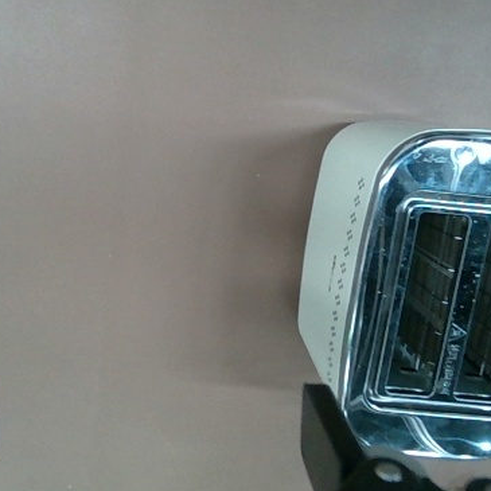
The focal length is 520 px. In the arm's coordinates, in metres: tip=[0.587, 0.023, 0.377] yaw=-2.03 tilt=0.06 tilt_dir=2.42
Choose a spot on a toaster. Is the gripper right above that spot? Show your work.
Toaster: at (454, 284)
Spot straight below the gripper: (179, 199)
Error right in the picture ~ 0.198 m
Error up in the picture ~ -0.034 m
Picture right, in the arm's axes = (cos(yaw), sin(yaw)) = (cos(-2.03), sin(-2.03)) = (-0.443, -0.896)
Picture up, in the arm's axes = (-sin(yaw), cos(yaw)) = (0.896, -0.443)
Move = error right * picture right + error up * picture up = 0.198 * (-0.443, -0.896) + (-0.034) * (0.896, -0.443) = (-0.118, -0.162) m
Target = tip + move = (0.587, 0.023) + (-0.118, -0.162) = (0.469, -0.139) m
Length of the move = sqrt((-0.118)**2 + (-0.162)**2) = 0.200 m
Lined up (within 0.02 m)? 0.200 >= 0.02, so no
